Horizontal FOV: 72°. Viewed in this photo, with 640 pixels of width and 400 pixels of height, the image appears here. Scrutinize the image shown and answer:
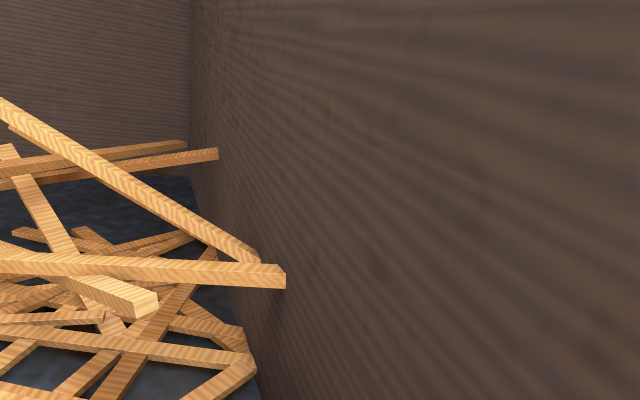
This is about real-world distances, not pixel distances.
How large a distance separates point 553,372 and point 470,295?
0.078m

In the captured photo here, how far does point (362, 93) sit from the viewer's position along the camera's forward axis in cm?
48.4

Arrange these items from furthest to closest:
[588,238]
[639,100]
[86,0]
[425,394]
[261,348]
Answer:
[86,0], [261,348], [425,394], [588,238], [639,100]

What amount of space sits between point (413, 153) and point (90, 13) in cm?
222.4

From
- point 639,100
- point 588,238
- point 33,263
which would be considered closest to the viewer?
point 639,100

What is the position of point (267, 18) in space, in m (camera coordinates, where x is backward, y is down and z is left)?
(-0.851, -0.351, 0.101)

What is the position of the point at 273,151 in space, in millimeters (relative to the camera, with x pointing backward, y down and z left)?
(-823, -91, 87)

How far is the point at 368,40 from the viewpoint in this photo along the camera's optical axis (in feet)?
1.541

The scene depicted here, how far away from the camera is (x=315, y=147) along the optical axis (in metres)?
0.620

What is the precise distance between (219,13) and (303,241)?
3.307ft

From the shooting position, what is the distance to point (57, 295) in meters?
1.158

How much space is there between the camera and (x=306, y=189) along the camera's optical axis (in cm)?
65.7

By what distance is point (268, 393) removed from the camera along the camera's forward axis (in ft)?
2.893

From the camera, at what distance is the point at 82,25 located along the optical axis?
2.090m

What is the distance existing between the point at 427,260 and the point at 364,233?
0.384 ft

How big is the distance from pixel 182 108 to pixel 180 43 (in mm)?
330

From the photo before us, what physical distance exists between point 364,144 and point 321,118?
0.135 m

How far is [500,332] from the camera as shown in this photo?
299mm

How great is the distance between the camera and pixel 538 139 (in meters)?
0.268

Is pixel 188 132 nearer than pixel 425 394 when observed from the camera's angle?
No

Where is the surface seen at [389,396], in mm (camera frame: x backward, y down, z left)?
(-439, 196, -69)

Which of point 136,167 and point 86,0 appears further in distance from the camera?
point 86,0

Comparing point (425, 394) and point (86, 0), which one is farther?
point (86, 0)
